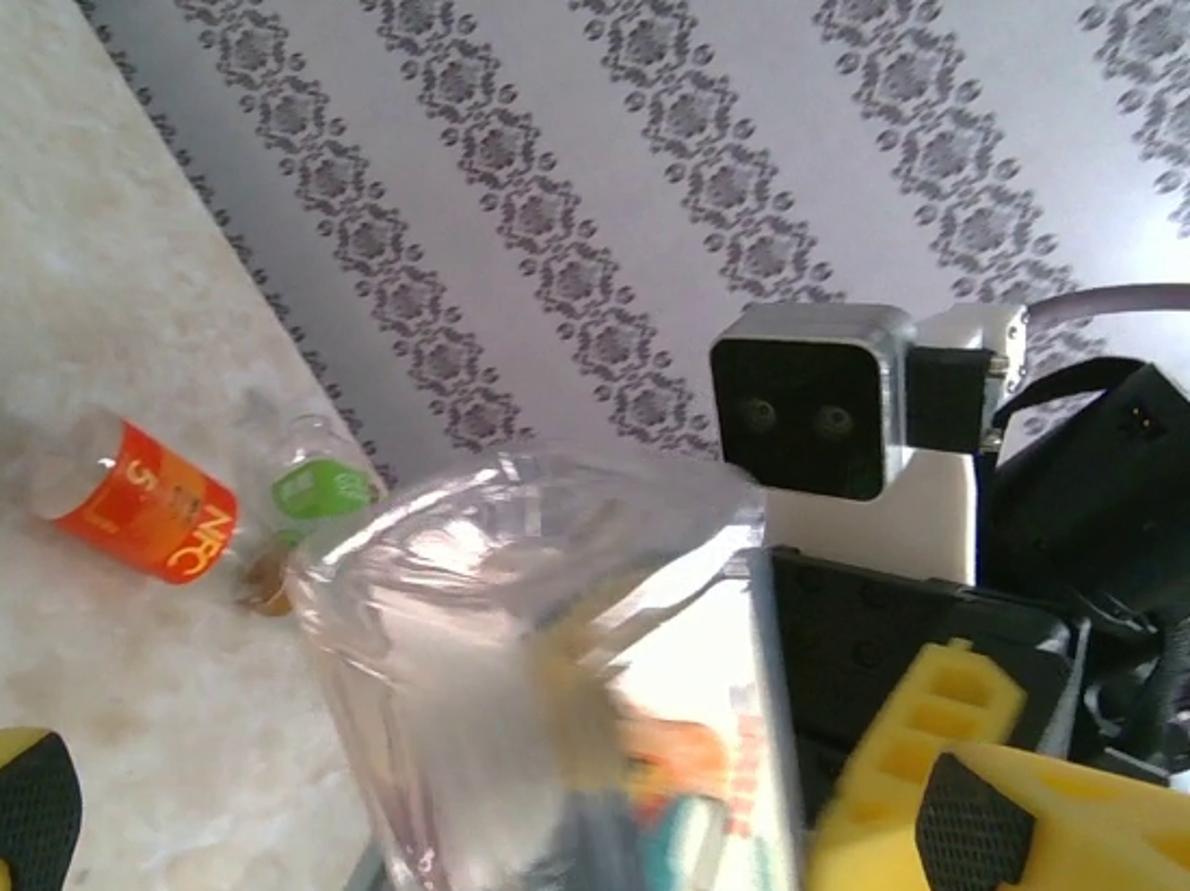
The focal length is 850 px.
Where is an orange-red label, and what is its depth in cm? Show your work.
Position in the image: (161, 515)
Edge pixels: (122, 561), (189, 462)
Size in the image = √((189 − 122)² + (561 − 462)²) = 120 px
True size ≈ 5.6 cm
Depth = focal length × true size ÷ size in the image = 850 × 5.6 ÷ 120 = 39.7 cm
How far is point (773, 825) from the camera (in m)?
0.127
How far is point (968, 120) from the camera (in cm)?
57.7
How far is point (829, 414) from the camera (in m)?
0.196
